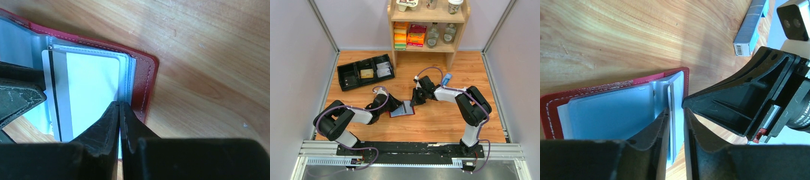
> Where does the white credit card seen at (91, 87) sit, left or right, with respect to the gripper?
left
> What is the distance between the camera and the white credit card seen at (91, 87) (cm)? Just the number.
14.6
